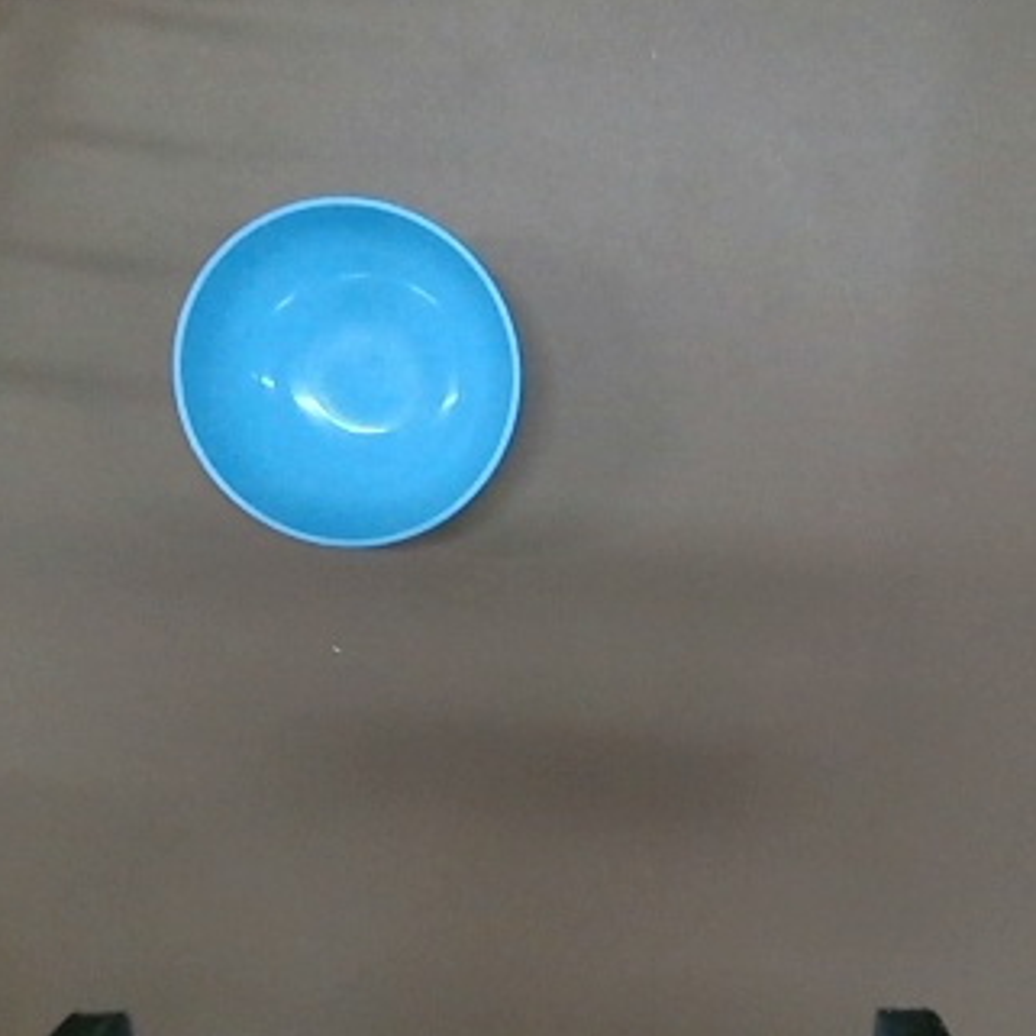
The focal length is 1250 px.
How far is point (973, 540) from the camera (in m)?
0.548
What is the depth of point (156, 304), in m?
0.527
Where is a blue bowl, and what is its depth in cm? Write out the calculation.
Position in the image: (343, 337)
Endpoints: (346, 198), (346, 547)
Apparent span = 547 - 198 = 349 px
Actual span: about 13.7 cm
Distance = focal length * actual span / apparent span = 1250 * 13.7 / 349 = 49.1 cm
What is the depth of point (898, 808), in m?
0.571
